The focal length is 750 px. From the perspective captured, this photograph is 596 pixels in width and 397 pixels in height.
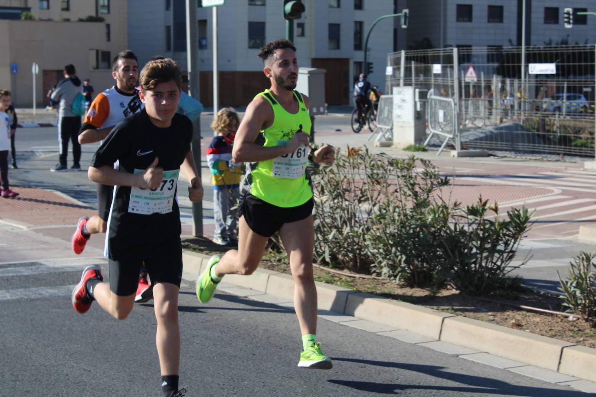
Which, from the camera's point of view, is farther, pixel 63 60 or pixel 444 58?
pixel 63 60

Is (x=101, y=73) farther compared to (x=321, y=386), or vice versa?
(x=101, y=73)

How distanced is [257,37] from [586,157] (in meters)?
40.5

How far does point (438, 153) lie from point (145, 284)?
44.2ft

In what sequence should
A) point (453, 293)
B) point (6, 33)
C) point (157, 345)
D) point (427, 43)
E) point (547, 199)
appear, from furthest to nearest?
1. point (427, 43)
2. point (6, 33)
3. point (547, 199)
4. point (453, 293)
5. point (157, 345)

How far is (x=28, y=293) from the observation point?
257 inches

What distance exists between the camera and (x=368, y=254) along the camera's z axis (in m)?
6.76

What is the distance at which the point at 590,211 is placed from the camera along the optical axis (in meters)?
11.1

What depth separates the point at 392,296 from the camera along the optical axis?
6.05 m

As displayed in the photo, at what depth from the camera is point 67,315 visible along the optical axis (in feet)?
19.2

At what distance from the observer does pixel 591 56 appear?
55.1 feet

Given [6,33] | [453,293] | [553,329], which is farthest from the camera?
[6,33]

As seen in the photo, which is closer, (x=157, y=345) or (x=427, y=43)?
(x=157, y=345)

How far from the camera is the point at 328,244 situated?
22.8 feet

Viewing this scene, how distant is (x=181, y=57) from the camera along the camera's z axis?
6028 cm

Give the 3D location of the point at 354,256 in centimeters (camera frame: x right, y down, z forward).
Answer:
(51, 53, 684)

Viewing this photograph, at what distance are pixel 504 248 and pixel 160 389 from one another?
9.56 feet

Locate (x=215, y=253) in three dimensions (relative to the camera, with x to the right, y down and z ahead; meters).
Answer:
(-0.86, 0.57, 7.83)

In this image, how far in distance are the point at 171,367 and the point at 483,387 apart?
1.83 metres

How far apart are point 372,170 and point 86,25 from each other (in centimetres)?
5297

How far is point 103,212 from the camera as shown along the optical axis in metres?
5.64

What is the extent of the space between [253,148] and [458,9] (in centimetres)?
6235

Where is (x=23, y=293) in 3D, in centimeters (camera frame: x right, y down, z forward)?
(-238, 82, 654)
